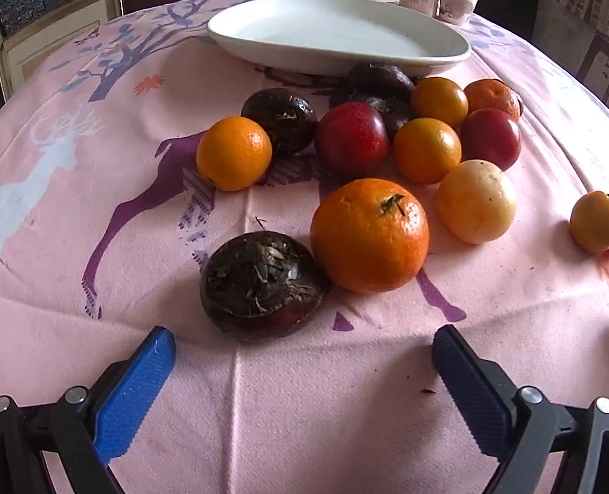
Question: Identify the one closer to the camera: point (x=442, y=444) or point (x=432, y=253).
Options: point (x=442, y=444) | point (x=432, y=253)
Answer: point (x=442, y=444)

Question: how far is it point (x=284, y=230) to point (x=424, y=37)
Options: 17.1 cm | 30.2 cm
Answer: 30.2 cm

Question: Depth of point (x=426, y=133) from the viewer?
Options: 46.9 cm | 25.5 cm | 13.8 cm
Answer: 13.8 cm

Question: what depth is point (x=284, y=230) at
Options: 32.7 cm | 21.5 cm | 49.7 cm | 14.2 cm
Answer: 14.2 cm

